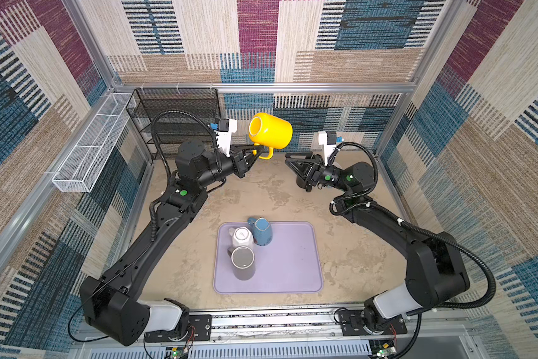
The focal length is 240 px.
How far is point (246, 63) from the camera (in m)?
0.91
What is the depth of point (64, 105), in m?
0.72
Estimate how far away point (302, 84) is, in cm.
96.9
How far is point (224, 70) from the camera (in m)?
0.93
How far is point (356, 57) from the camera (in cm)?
89.6
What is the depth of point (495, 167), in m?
0.66
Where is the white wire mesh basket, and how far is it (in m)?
(80, 171), 0.716 m
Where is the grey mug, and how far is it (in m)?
(242, 257), 0.780 m
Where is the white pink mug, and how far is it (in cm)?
(242, 236), 83.2 cm
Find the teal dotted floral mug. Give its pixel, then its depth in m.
(261, 228), 0.853 m
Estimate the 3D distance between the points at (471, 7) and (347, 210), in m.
0.73
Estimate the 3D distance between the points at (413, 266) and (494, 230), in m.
0.41
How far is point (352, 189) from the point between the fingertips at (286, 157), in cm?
19.5
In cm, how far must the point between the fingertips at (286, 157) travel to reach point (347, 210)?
21.8
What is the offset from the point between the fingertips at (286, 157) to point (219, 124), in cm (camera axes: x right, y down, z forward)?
-17.2, -6.6, -11.8
